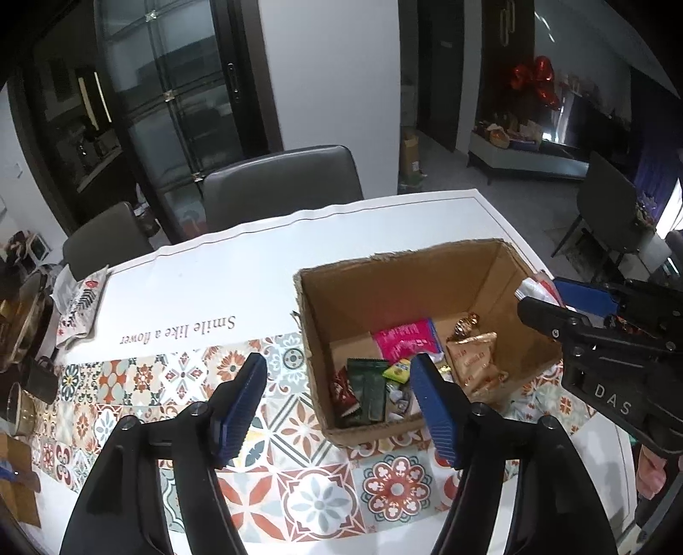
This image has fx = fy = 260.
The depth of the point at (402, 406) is 28.1 cm.
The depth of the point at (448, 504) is 20.8 cm.
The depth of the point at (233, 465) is 25.5 cm.
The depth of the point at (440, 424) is 7.9 cm.
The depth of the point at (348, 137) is 112.9 cm.
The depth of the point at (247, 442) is 27.6 cm.
